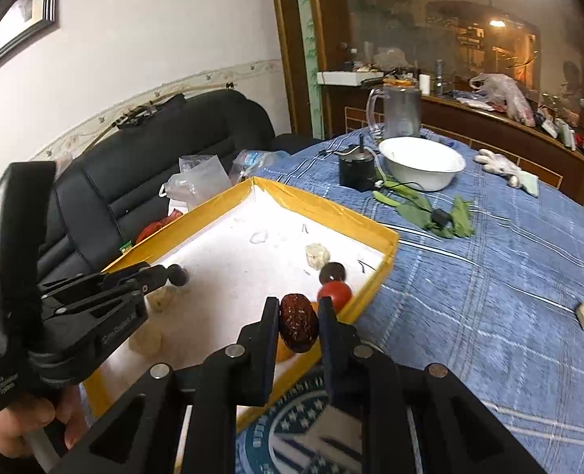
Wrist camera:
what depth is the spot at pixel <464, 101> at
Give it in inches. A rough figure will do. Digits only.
24
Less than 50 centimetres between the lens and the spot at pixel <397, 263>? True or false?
True
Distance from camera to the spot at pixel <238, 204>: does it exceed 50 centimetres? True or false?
False
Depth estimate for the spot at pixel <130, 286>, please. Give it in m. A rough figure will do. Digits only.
0.14
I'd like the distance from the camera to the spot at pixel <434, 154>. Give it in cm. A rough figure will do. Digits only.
38
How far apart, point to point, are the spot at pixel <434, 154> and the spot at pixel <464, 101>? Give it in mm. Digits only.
547
